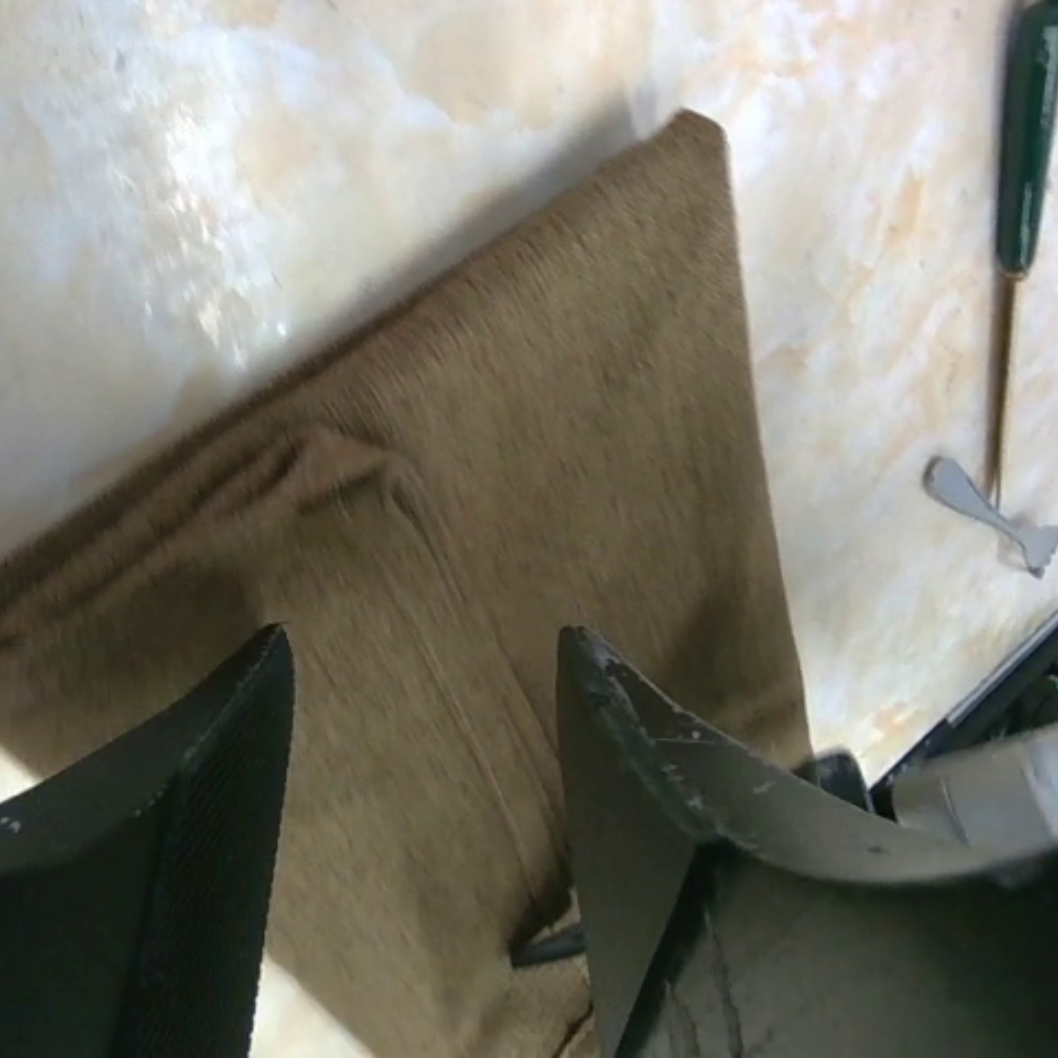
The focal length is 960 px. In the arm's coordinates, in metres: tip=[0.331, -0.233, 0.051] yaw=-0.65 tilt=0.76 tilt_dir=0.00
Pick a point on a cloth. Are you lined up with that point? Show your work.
Cloth: pixel (483, 486)
Going straight down, the gripper lands at: (309, 569)
Error right in the image ≈ 0.041 m
Error up in the image ≈ 0.007 m
Image right, in the arm's axes = (cos(yaw), sin(yaw)) = (cos(-0.65), sin(-0.65)) = (0.796, -0.605)
Image up, in the arm's axes = (-sin(yaw), cos(yaw)) = (0.605, 0.796)
Move = error right × image right + error up × image up = 0.041 × (0.796, -0.605) + 0.007 × (0.605, 0.796) = (0.037, -0.019) m
Target = tip + move = (0.331, -0.233) + (0.037, -0.019) = (0.368, -0.252) m
Length of the move = √(0.037² + (-0.019)²) = 0.042 m
Lined up (within 0.02 m)? 0.042 ≥ 0.02, so no
